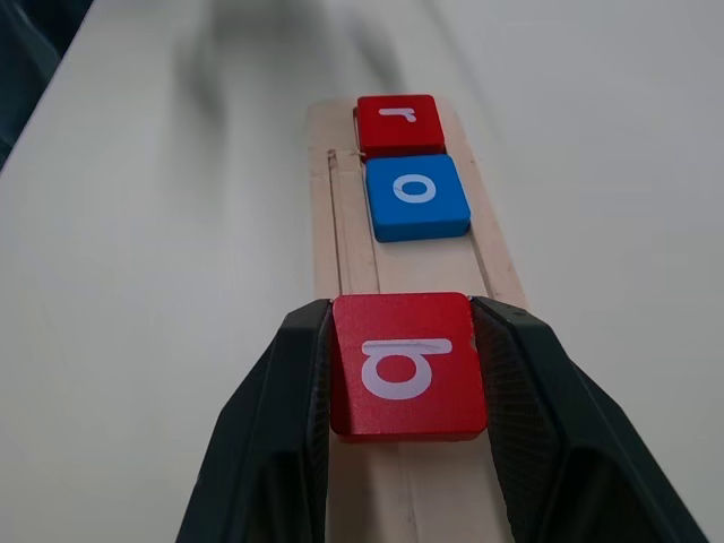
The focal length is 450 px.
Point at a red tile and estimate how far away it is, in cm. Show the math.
Position in the image: (405, 364)
Opposite edges: (407, 294), (409, 440)
Size in the image = sqrt((409 - 407)**2 + (440 - 294)**2) = 146 px
Actual size ~ 3.1 cm
Distance = focal length * actual size / size in the image = 450 * 3.1 / 146 = 9.6 cm
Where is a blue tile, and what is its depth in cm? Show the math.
Position in the image: (419, 203)
Opposite edges: (370, 201), (464, 194)
Size in the image = sqrt((464 - 370)**2 + (201 - 194)**2) = 94 px
Actual size ~ 2.9 cm
Distance = focal length * actual size / size in the image = 450 * 2.9 / 94 = 13.9 cm
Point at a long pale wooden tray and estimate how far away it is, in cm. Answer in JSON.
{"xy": [425, 492], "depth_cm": 10.0}
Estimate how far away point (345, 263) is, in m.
0.13
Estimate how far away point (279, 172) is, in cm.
16.7
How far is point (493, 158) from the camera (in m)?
0.17
